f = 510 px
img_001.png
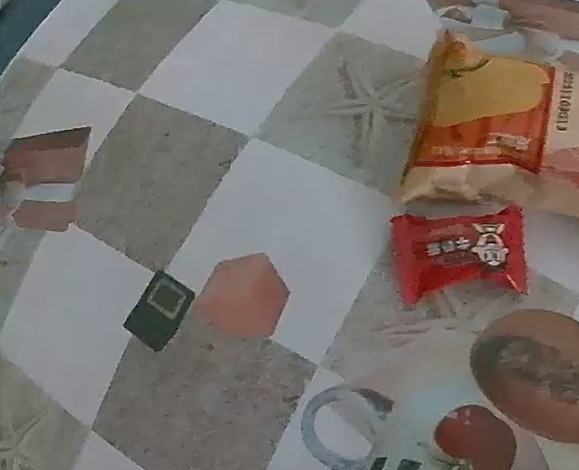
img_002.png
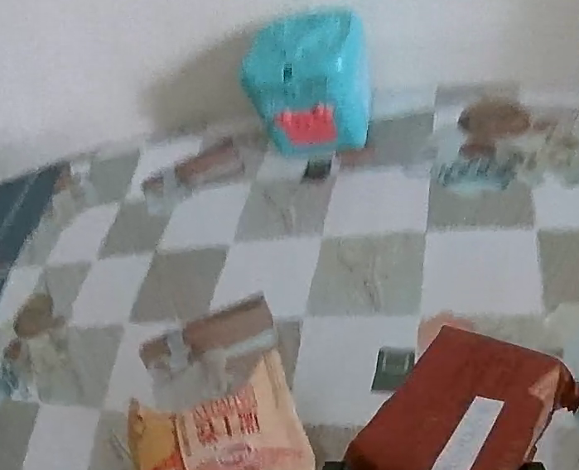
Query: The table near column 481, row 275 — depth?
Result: approximately 27.1 cm
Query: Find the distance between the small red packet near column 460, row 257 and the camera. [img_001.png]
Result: approximately 14.8 cm
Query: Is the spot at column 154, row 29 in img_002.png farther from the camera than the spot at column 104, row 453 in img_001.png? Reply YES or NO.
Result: YES
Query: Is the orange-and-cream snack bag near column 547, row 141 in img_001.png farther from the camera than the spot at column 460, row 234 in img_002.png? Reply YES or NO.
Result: NO
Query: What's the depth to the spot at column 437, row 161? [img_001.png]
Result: approximately 15.1 cm
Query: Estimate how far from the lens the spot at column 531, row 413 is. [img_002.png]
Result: approximately 10.9 cm
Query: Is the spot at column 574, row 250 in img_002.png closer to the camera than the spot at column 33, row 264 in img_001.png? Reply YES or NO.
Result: NO
